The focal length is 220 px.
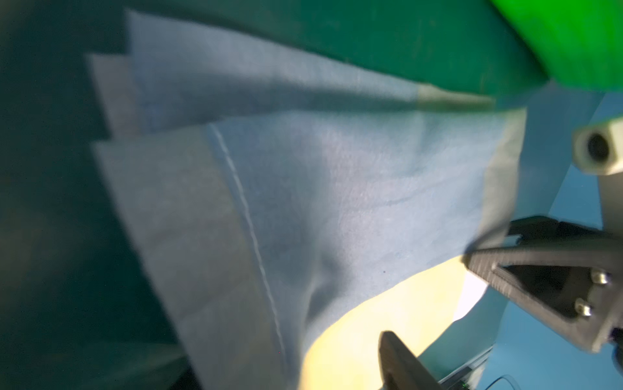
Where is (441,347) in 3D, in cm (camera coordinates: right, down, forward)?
(17.0, 17.7, 27.9)

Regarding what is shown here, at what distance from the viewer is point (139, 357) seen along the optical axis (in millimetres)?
76

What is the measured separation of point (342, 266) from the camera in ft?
0.368

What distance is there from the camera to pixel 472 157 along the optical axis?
0.139 metres

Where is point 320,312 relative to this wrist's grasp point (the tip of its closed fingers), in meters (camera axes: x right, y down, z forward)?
(0.006, 0.006, 0.022)

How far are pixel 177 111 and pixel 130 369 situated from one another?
84mm

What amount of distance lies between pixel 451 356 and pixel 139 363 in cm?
41.8

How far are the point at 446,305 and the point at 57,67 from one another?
26.2 centimetres

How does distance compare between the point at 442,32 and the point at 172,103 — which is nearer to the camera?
the point at 172,103

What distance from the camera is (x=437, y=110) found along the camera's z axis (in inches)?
4.47

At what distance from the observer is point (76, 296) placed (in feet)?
0.205

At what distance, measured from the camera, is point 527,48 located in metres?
0.159

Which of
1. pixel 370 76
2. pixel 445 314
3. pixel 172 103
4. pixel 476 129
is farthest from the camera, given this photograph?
pixel 445 314

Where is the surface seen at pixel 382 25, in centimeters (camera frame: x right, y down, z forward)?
(2.9, -6.4, 8.5)

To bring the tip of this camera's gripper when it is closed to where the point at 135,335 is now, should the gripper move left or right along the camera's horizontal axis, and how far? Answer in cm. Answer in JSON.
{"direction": "left", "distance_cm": 5.9}

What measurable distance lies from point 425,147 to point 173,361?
13.9cm

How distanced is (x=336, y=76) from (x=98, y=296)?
10.2cm

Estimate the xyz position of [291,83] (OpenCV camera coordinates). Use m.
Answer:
(-0.006, -0.036, 0.072)

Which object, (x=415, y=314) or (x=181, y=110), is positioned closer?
(x=181, y=110)

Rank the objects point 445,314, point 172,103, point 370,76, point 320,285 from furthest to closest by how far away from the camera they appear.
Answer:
point 445,314 > point 320,285 > point 370,76 > point 172,103

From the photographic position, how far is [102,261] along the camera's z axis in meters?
0.063

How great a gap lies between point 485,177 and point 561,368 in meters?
0.652

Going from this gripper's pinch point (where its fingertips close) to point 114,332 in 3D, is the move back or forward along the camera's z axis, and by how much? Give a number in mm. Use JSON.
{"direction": "back", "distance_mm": 25}

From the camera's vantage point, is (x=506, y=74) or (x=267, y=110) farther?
(x=506, y=74)

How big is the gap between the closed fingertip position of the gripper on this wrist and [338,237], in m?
0.038

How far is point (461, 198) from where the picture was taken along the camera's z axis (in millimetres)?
150

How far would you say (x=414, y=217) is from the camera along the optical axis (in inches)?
4.76
